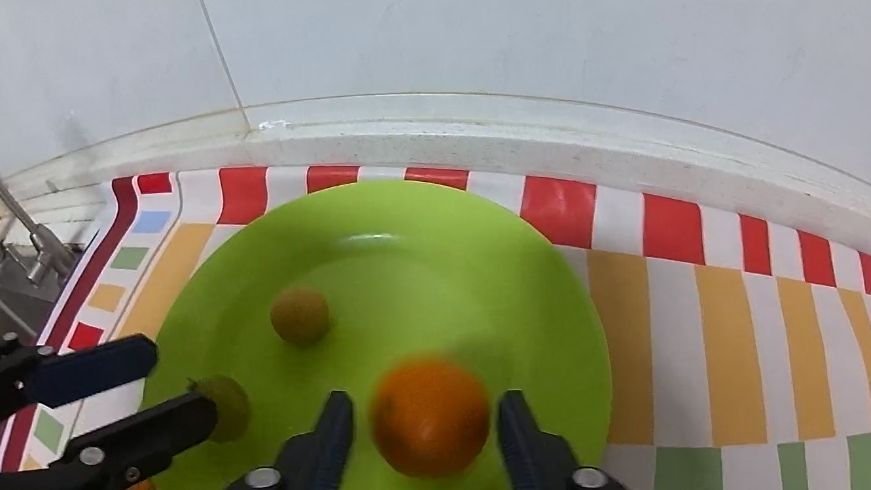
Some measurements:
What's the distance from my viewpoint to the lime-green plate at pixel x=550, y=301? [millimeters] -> 176 mm
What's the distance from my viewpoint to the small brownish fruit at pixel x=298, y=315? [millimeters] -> 175 mm
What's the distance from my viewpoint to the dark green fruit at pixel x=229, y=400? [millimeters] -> 150 mm
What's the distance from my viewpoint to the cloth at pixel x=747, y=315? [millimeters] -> 177 mm
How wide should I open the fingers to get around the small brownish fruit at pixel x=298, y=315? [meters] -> 0.028 m
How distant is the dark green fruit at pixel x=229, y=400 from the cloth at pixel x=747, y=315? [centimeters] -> 27.0 cm
